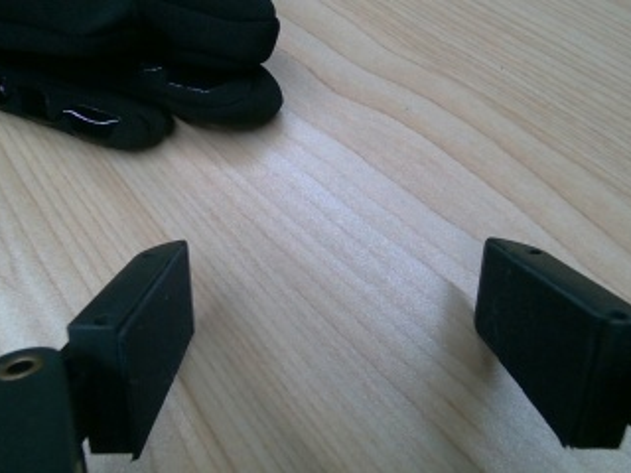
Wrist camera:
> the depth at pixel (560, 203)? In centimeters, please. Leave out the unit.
12.4
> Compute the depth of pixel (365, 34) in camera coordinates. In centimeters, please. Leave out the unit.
15.2
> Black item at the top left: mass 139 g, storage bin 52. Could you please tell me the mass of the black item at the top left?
139 g
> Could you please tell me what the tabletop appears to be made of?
Light wood or wood-effect laminate
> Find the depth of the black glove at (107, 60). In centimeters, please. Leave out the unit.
12.5
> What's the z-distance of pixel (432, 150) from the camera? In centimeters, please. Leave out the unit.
13.1
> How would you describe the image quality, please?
Slightly soft and grainy
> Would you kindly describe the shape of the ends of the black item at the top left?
The ends are rounded, like fingertips.
